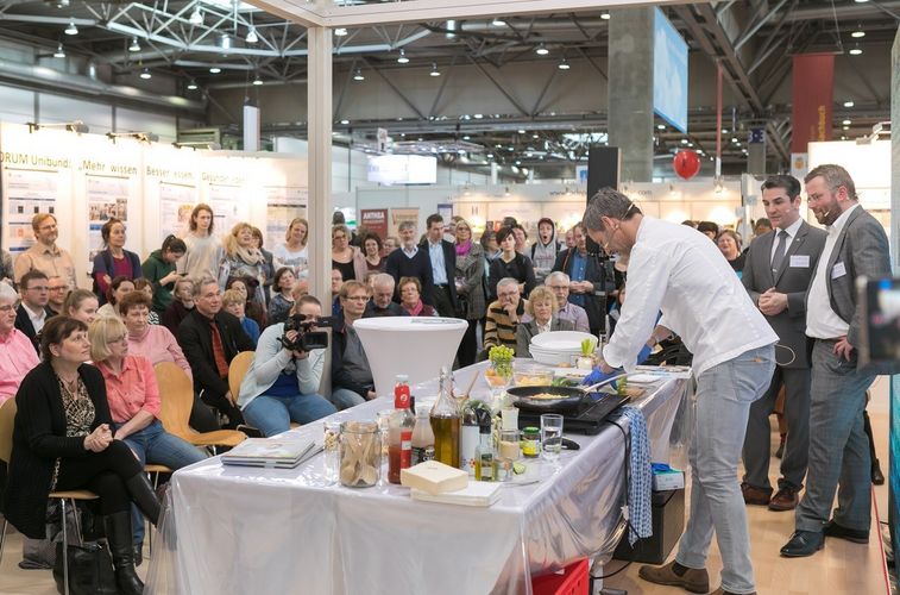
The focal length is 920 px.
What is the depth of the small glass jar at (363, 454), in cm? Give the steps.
Opposite edges: (360, 420), (360, 488)
Physical span ≈ 16.7 cm
Span in pixels = 488 − 420 = 68 px
Depth = focal length × physical span ÷ span in pixels = 920 × 16.7 ÷ 68 = 225.9 cm
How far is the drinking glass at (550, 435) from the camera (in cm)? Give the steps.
Opposite edges: (553, 414), (553, 463)
Physical span ≈ 13.9 cm
Span in pixels = 463 − 414 = 49 px
Depth = focal length × physical span ÷ span in pixels = 920 × 13.9 ÷ 49 = 261.0 cm
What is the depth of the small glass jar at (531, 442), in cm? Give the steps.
Opposite edges: (530, 426), (530, 457)
Physical span ≈ 8.6 cm
Span in pixels = 457 − 426 = 31 px
Depth = focal length × physical span ÷ span in pixels = 920 × 8.6 ÷ 31 = 255.2 cm
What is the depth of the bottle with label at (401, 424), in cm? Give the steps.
Opposite edges: (405, 377), (396, 484)
Physical span ≈ 27.0 cm
Span in pixels = √((405 − 396)² + (484 − 377)²) = 107 px
Depth = focal length × physical span ÷ span in pixels = 920 × 27.0 ÷ 107 = 232.1 cm
